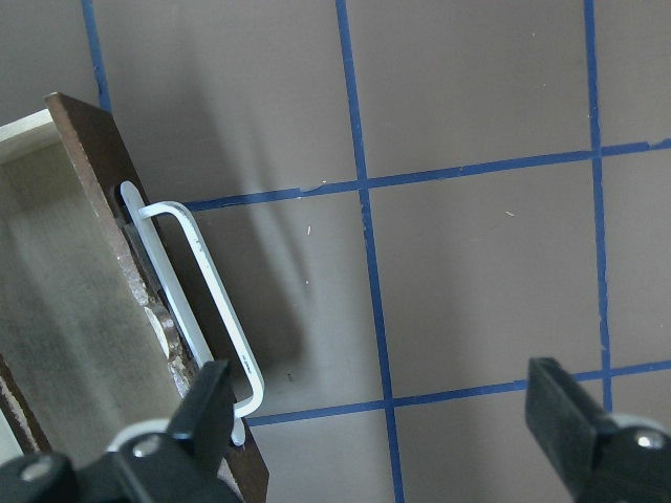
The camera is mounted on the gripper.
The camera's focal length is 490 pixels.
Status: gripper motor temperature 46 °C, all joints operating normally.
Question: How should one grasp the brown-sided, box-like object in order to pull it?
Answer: Grip the white handle firmly.

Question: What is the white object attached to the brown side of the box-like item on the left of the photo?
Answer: A handle.

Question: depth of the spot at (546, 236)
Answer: 504 millimeters

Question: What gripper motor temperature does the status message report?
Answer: The reported gripper motor temperature is 46 °C.

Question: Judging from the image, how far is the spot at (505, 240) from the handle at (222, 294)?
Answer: 301 millimeters

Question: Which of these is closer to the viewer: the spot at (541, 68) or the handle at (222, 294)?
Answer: the handle at (222, 294)

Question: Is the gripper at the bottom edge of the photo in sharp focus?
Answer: No, the gripper appears blurred.

